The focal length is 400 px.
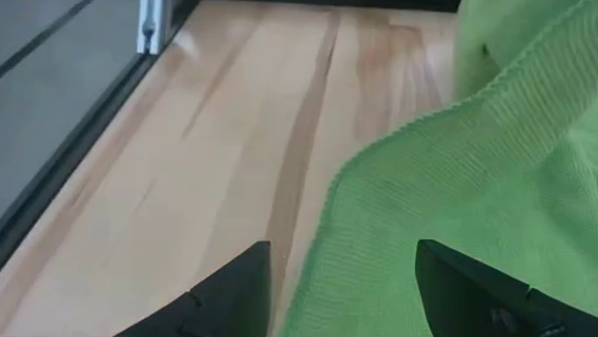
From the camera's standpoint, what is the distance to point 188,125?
27.2cm

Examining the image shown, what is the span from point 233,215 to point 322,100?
11.5cm

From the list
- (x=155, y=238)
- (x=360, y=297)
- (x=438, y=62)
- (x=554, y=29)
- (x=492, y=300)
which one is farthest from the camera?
(x=438, y=62)

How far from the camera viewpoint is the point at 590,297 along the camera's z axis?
17.3 cm

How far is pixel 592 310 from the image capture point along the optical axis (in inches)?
6.61

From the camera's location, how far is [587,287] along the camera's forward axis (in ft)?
0.579

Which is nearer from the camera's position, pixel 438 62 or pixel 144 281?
pixel 144 281

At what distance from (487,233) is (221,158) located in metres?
0.157

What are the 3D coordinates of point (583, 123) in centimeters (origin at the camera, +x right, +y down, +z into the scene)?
(19.0, -3.0, 26.0)

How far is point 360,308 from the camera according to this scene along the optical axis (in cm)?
17.1

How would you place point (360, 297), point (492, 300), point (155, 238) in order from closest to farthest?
point (492, 300) < point (360, 297) < point (155, 238)

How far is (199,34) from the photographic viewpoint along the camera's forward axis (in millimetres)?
359

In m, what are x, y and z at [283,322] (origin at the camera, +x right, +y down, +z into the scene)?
(-0.007, 0.068, 0.172)

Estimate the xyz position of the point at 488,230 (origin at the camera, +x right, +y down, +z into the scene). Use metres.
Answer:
(0.095, 0.031, 0.195)

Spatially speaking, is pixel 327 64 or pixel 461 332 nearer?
pixel 461 332

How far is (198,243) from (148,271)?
2.7 centimetres

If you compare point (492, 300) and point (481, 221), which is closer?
point (492, 300)

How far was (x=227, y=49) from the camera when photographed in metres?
0.341

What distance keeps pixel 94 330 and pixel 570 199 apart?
0.794 ft

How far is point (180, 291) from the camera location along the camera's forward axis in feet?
0.607

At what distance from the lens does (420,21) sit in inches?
14.44

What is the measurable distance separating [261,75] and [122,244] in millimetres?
167

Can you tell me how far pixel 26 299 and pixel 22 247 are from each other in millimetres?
34
